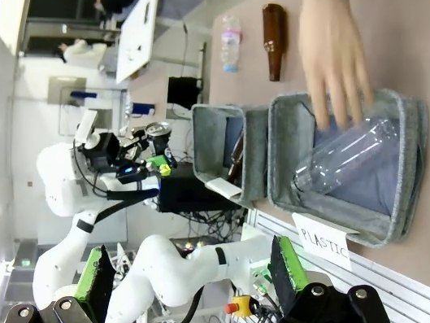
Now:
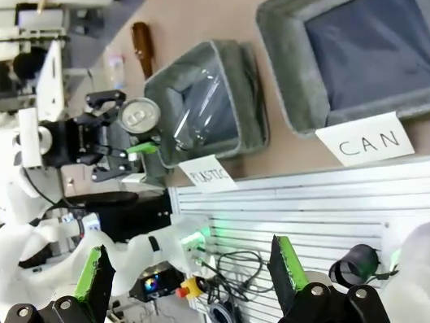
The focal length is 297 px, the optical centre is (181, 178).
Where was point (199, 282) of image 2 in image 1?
[252, 305]
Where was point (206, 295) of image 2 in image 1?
[255, 318]
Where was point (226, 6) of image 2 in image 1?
[409, 39]
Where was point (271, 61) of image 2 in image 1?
out of view
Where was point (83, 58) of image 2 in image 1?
[178, 5]
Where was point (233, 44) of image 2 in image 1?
[415, 106]
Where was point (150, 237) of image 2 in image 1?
[218, 249]
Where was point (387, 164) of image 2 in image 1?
out of view
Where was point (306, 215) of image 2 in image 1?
[395, 301]
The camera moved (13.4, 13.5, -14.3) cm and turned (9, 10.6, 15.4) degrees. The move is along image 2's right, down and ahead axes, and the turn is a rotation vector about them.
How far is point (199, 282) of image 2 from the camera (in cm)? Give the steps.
Same point in image 1: (252, 305)
Lens distortion: too large to triangulate
Depth by eye ≈ 105.2 cm
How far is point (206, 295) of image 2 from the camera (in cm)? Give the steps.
Same point in image 1: (255, 318)
Lens distortion: too large to triangulate
Depth by eye ≈ 105.5 cm
